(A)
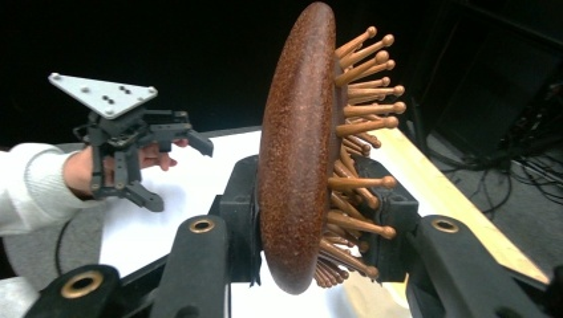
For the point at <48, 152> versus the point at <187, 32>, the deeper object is the point at <187, 32>.
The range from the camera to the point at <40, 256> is 43 in.
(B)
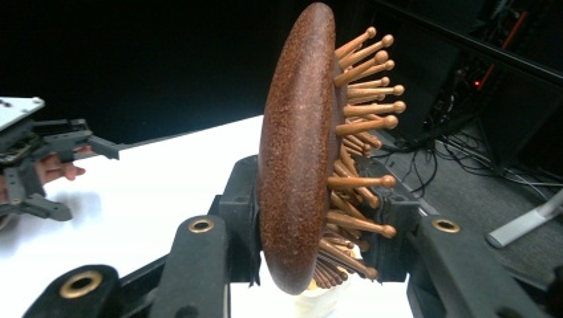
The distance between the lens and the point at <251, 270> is 3 in.
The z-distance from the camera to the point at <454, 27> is 48 in.
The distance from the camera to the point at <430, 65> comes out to 55 in.
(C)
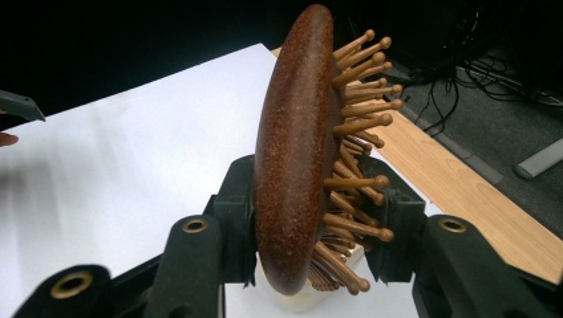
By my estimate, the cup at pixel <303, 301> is 10 in from the camera.
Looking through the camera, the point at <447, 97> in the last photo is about 58 in away.
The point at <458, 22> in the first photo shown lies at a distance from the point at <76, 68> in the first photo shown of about 58 in.
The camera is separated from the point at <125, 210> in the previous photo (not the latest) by 17 in.
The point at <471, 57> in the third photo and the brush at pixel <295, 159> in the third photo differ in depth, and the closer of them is the brush at pixel <295, 159> in the third photo.
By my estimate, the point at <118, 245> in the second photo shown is 16 in from the camera.
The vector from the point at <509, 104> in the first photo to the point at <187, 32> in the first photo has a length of 56 in.
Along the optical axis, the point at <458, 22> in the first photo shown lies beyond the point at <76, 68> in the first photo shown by 10 in.
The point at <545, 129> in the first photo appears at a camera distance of 62 in.
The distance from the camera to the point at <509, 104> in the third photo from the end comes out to 52 in.
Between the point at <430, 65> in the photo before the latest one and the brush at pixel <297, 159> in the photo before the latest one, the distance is 63 in.
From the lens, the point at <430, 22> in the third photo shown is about 52 in away.
